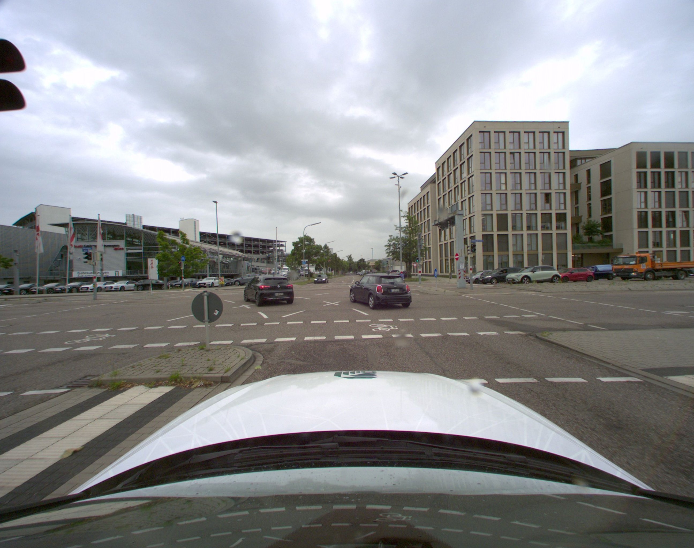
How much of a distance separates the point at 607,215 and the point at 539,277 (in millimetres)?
46128

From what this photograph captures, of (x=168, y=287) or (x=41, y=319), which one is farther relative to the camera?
(x=168, y=287)

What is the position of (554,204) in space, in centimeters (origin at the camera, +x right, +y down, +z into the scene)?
(3516, -1162, 4500)

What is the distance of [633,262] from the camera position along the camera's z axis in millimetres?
25627

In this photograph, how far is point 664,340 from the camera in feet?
17.2

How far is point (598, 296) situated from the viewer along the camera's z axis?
42.3ft

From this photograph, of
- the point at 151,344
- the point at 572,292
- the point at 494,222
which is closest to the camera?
the point at 151,344

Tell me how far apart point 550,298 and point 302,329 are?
1248cm

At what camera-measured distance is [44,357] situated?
5117mm

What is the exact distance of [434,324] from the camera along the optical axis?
741 cm

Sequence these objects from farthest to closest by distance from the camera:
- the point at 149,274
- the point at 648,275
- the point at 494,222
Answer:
the point at 494,222
the point at 149,274
the point at 648,275

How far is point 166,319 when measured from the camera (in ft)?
29.7

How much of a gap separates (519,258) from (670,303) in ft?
127

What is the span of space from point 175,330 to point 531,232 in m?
52.5

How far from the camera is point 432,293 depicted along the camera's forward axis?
16.1m

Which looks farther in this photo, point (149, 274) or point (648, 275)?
point (149, 274)

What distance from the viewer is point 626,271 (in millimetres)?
26206

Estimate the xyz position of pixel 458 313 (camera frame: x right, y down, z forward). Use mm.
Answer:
(3786, 1433, 9218)

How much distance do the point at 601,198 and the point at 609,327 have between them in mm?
64214

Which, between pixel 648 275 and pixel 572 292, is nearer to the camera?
pixel 572 292

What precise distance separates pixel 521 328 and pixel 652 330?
288 cm

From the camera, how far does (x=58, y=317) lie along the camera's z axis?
1033cm

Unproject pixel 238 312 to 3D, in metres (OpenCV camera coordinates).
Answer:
(-4.36, 1.54, 9.97)
